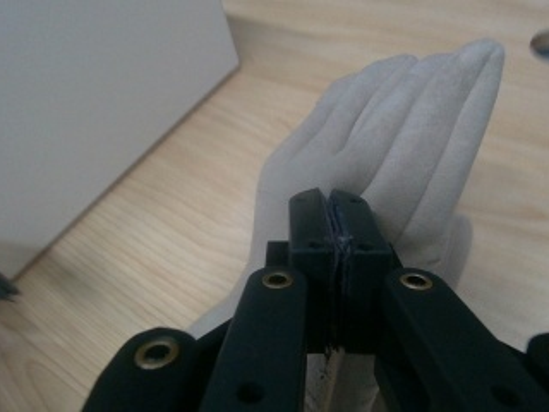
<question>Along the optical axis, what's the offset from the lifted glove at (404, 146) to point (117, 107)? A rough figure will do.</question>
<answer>137 millimeters</answer>
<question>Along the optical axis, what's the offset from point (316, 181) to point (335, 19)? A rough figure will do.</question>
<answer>226 millimeters</answer>
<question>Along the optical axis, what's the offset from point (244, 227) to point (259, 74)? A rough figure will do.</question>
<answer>91 millimeters</answer>
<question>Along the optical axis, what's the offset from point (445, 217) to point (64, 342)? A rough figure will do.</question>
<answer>97 millimeters</answer>
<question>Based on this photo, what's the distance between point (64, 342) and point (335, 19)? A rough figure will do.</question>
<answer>348 millimeters</answer>
